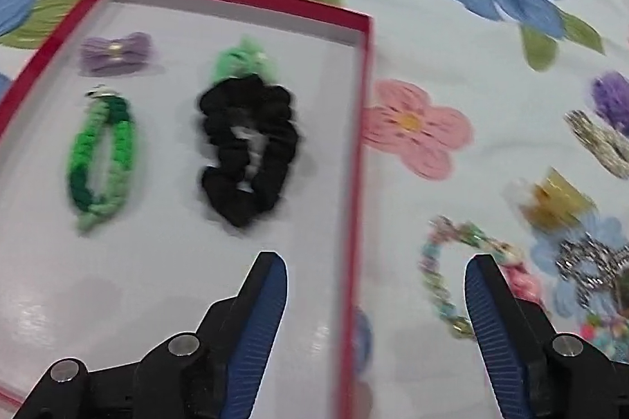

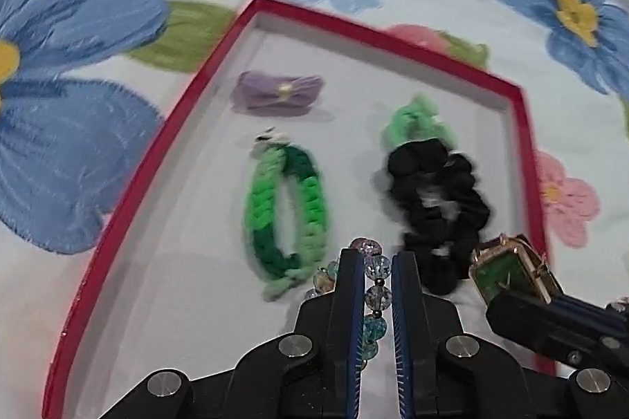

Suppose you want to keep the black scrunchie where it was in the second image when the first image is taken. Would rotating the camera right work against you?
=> Yes.
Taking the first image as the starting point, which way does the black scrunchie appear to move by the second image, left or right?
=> Right.
